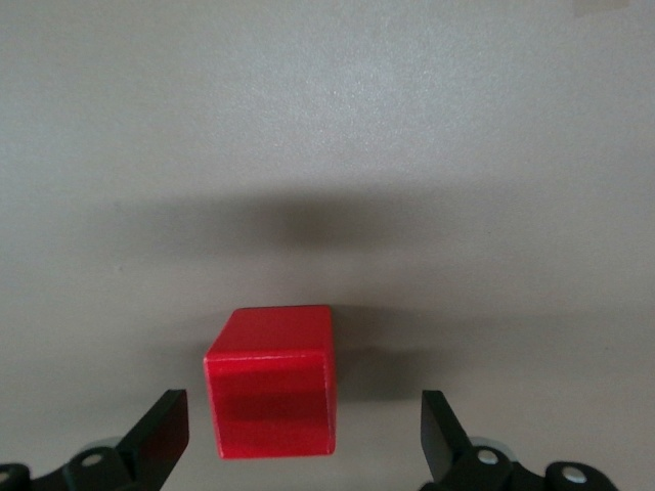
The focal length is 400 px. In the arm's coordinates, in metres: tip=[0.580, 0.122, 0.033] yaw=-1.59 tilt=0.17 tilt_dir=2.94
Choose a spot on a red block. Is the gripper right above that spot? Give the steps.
Red block: pixel (271, 381)
Where the gripper would land: (305, 400)
Error right in the picture ≈ -0.011 m
Error up in the picture ≈ 0.016 m
Picture right, in the arm's axes = (cos(yaw), sin(yaw)) = (cos(-1.59), sin(-1.59)) = (-0.019, -1.000)
Picture up, in the arm's axes = (-sin(yaw), cos(yaw)) = (1.000, -0.019)
Move = error right * picture right + error up * picture up = -0.011 * (-0.019, -1.000) + 0.016 * (1.000, -0.019) = (0.016, 0.011) m
Target = tip + move = (0.580, 0.122) + (0.016, 0.011) = (0.596, 0.133) m
Length of the move = sqrt(0.016^2 + 0.011^2) = 0.019 m
Lined up (within 0.02 m)? 0.019 < 0.02, so yes
